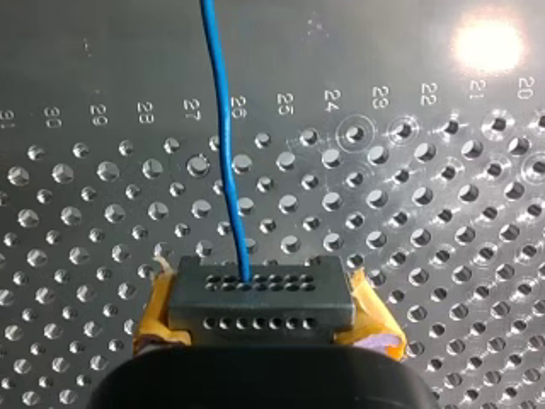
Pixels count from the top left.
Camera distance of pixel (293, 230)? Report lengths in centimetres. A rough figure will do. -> 24
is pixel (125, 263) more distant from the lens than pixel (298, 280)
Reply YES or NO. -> YES
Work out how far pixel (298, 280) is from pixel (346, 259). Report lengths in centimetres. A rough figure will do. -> 13
